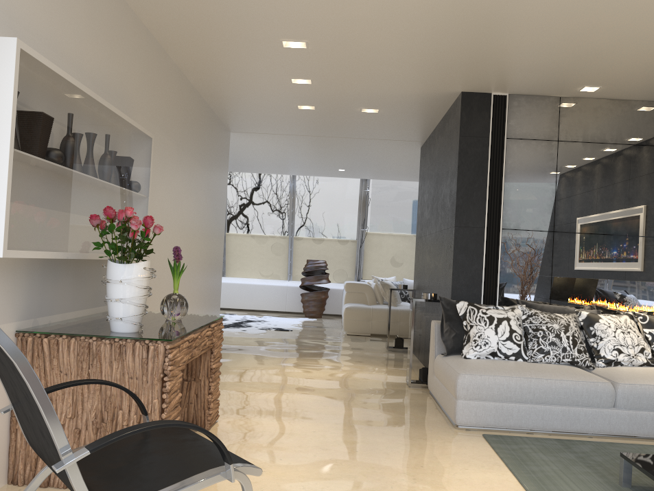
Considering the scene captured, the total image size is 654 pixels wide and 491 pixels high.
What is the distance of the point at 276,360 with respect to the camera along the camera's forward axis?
708 centimetres

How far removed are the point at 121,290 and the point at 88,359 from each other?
369mm

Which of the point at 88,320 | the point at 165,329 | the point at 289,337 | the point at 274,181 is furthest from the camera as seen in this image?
the point at 274,181

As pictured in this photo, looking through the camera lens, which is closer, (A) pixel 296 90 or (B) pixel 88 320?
(B) pixel 88 320

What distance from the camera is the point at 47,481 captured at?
116 inches

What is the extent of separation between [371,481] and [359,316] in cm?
673

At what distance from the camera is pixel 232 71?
566 centimetres

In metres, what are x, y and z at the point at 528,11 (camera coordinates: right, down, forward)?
(1.33, -1.54, 4.04)

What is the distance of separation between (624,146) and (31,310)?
5.33m

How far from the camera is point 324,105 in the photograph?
22.0ft

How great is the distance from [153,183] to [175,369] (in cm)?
239

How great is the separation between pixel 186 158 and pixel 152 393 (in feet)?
11.7

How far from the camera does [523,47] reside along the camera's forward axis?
15.4 ft

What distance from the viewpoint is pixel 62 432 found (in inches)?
68.1

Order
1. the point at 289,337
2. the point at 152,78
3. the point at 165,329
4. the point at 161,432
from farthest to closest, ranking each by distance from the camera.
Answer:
the point at 289,337
the point at 152,78
the point at 165,329
the point at 161,432

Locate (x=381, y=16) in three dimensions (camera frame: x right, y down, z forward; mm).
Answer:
(382, -1591, 4255)

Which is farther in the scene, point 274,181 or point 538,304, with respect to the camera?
point 274,181

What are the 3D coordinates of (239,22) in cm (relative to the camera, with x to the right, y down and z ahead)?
(-65, -164, 449)

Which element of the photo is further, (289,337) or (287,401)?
(289,337)

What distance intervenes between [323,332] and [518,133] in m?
5.38

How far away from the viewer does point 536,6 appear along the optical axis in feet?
13.0

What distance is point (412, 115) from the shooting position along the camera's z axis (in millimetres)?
6925

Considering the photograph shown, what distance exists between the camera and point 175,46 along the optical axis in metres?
5.08
